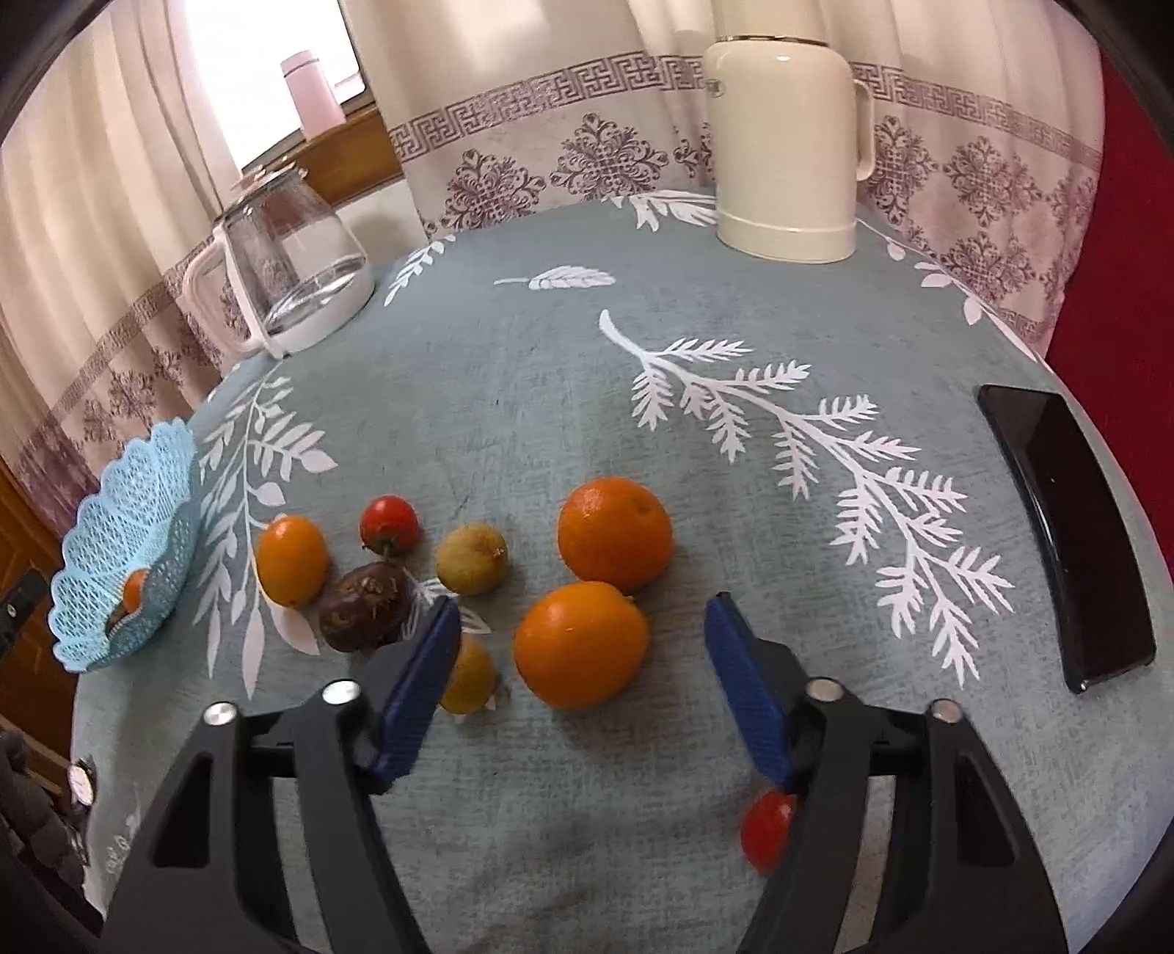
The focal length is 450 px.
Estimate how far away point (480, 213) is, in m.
0.491
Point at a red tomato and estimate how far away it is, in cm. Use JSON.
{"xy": [389, 528], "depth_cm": 18.1}
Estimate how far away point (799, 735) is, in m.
0.065
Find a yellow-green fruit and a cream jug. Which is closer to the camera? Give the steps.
Yellow-green fruit: at (470, 558), depth: about 15.7 cm
Cream jug: at (768, 170), depth: about 24.9 cm
Depths: 15.7 < 24.9
Closer to the camera: yellow-green fruit
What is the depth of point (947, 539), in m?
0.135
